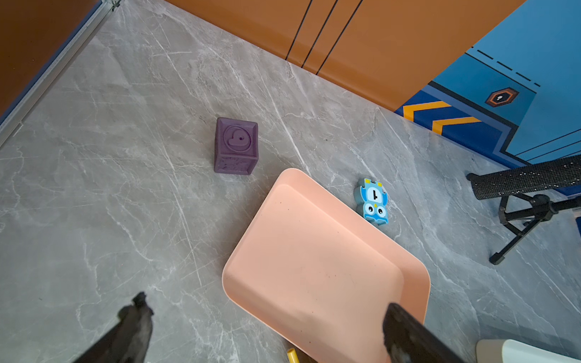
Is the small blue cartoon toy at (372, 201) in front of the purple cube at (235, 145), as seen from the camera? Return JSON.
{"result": false}

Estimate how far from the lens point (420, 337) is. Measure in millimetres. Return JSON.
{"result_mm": 81}

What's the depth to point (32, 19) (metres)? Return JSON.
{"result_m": 0.299}

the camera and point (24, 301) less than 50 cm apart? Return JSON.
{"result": true}

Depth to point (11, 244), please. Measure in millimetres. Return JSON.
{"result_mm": 227}

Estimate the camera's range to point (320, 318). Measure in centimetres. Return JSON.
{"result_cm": 32.8}

